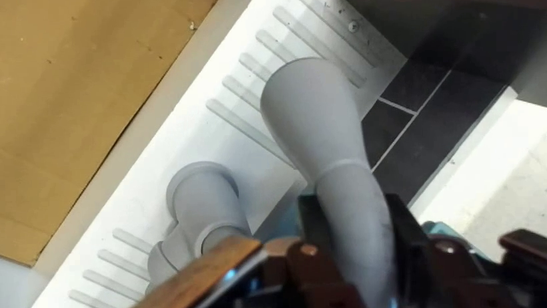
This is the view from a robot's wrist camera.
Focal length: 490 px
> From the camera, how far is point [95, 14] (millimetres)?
about 376mm
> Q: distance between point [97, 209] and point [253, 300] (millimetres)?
about 254mm
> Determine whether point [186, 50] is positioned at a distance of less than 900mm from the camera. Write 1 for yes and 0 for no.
1
